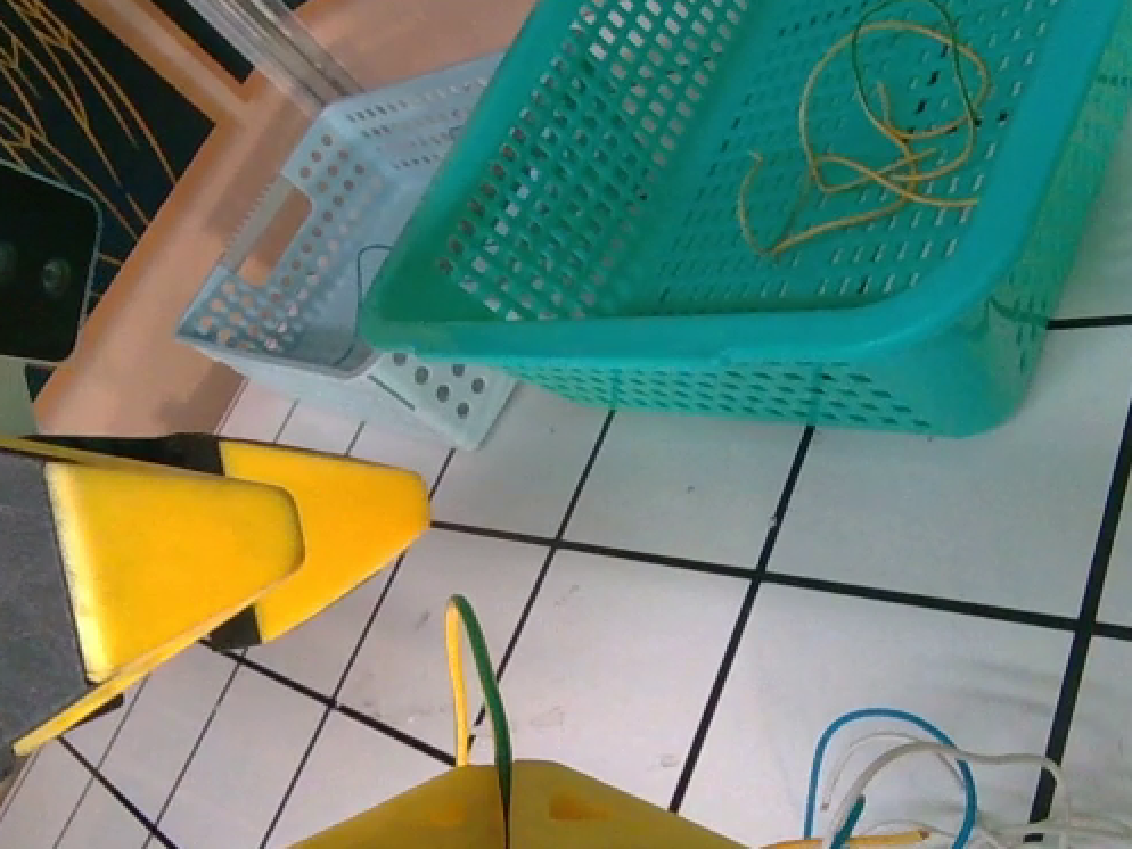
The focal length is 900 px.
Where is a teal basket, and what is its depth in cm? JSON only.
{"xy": [572, 253], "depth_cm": 42.0}
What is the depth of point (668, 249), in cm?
42.9
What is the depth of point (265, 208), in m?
0.643
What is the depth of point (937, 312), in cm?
18.9
